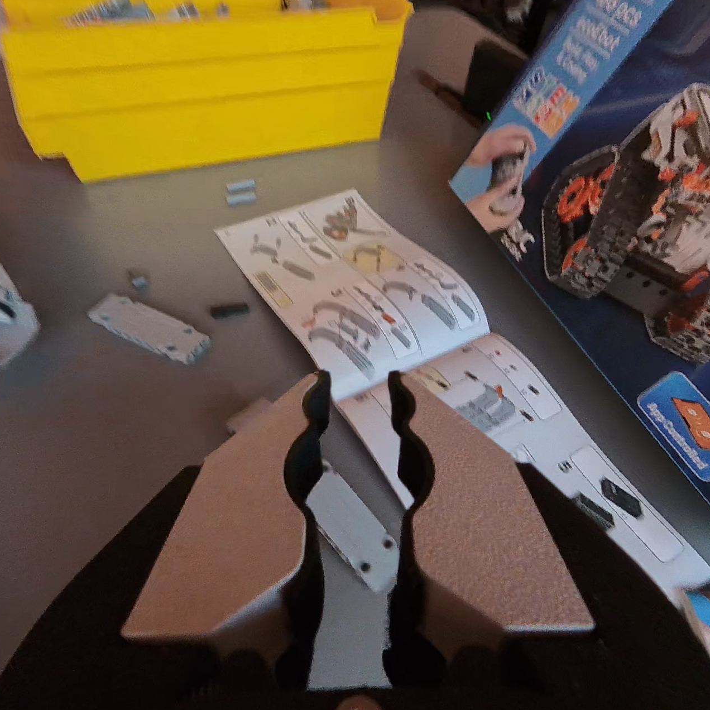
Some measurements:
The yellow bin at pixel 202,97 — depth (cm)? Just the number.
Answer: 37.3
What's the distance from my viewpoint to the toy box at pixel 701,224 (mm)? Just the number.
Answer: 235
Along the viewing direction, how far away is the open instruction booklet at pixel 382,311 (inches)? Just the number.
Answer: 11.7
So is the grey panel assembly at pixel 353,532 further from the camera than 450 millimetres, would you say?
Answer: No.
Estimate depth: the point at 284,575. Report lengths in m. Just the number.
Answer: 0.067
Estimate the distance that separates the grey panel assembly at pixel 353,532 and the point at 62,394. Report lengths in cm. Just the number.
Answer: 18.5
